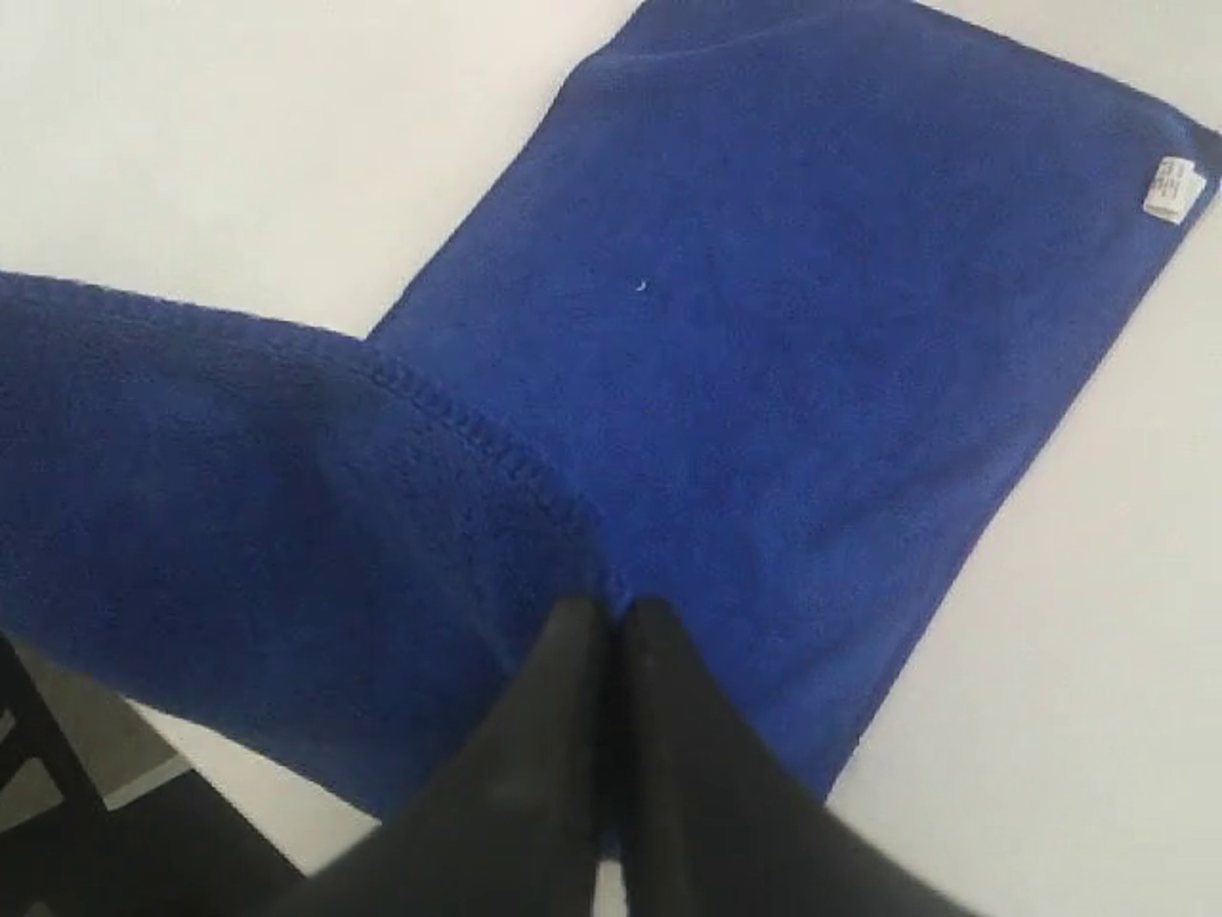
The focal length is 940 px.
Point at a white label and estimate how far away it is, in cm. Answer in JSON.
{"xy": [1177, 186], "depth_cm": 42.5}
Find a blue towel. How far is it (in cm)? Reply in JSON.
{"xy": [808, 258], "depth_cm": 43.9}
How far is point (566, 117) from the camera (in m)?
0.496
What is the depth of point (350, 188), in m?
0.510
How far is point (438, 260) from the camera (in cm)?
48.2
